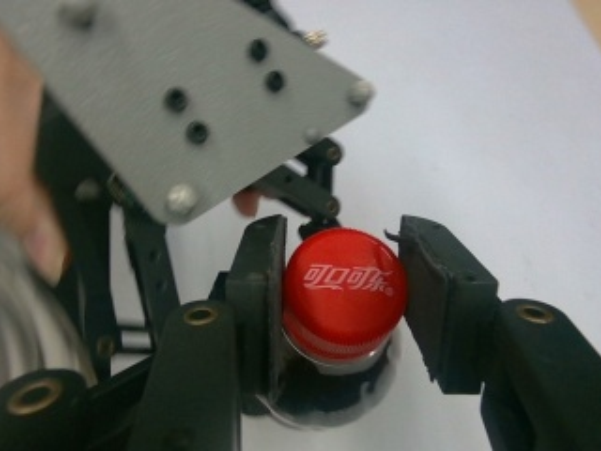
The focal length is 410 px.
I'm curious how wide the red cap is. Reply in plain English.

Best guess: 3.1 centimeters.

What's the depth of the red cap in this frame? Reply in plain English.

Roughly 9.6 centimeters from the viewpoint.

